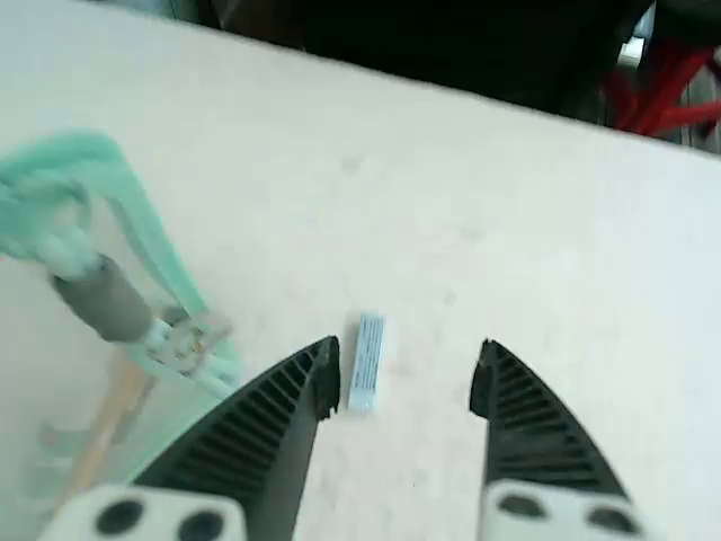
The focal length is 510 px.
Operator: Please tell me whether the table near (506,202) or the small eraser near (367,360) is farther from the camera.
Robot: the table
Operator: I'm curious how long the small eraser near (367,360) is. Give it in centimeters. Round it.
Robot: 7 cm
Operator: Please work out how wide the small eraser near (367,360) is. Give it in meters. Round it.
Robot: 0.02 m
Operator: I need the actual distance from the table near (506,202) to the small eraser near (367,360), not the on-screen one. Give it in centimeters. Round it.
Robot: 18 cm
